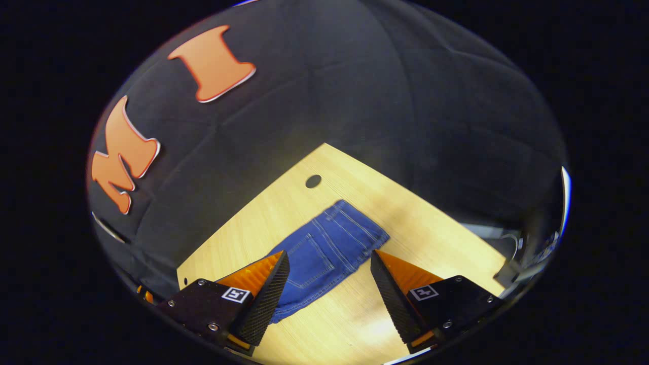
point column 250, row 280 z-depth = 8.0 cm.
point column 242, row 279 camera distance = 7.8 cm.
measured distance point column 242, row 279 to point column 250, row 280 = 0.6 cm.
